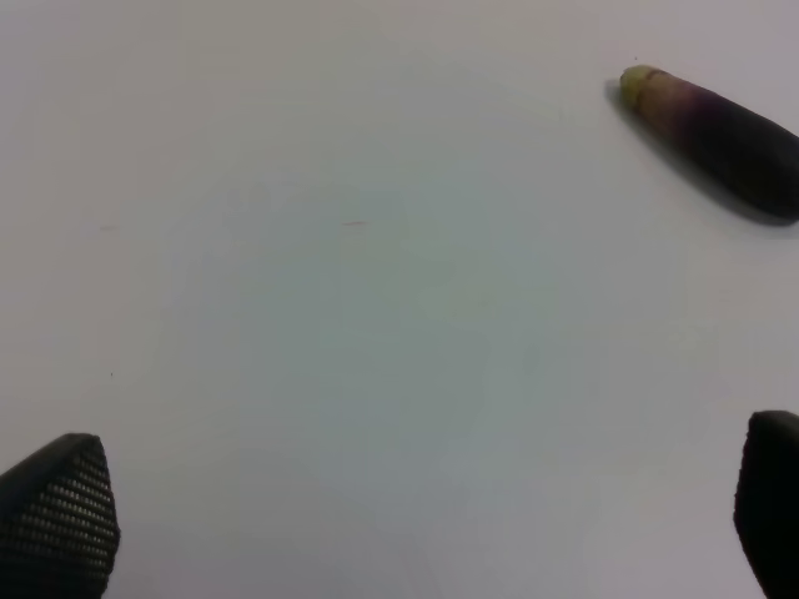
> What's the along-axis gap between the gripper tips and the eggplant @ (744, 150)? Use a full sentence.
To be level with the eggplant @ (744, 150), the gripper must still advance 34.6cm.
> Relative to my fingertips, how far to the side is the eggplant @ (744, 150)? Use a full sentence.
To be in line with the eggplant @ (744, 150), the fingertips should slide 20.0cm to the right.
